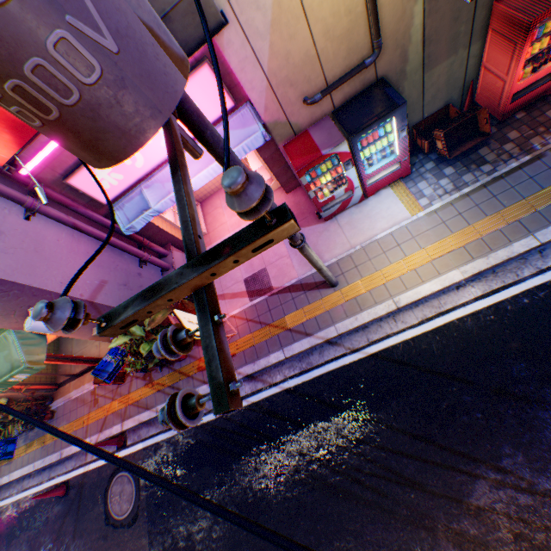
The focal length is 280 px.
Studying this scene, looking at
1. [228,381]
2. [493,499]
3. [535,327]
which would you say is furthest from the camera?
[535,327]

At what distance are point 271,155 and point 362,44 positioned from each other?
284cm

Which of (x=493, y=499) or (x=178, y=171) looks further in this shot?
(x=493, y=499)

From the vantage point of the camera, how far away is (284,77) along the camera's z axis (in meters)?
4.87

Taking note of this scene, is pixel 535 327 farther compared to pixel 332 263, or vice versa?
pixel 332 263

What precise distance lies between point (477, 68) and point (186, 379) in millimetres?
10090

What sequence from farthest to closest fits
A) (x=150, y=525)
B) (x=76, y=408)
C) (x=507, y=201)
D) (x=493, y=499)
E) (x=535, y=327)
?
(x=76, y=408)
(x=150, y=525)
(x=507, y=201)
(x=535, y=327)
(x=493, y=499)

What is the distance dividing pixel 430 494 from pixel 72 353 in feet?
38.1

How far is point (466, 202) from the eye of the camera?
591cm

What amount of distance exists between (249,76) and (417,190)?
443 cm

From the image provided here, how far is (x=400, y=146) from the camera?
582 centimetres

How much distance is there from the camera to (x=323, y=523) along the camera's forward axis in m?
5.32

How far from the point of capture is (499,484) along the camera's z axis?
4.46 meters

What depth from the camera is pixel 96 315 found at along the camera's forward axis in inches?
238

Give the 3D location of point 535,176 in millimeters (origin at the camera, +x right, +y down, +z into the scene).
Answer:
(5178, -1967, 5496)

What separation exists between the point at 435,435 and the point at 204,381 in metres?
5.31

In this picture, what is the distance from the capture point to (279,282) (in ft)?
24.0

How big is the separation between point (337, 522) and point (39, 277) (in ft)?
23.3

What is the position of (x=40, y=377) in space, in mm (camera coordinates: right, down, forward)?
(-8313, 3602, 9727)

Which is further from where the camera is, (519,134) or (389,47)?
(519,134)

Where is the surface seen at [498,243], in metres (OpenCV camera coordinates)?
(4.37, -0.63, 5.39)

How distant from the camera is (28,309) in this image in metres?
5.20

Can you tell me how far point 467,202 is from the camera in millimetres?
5891
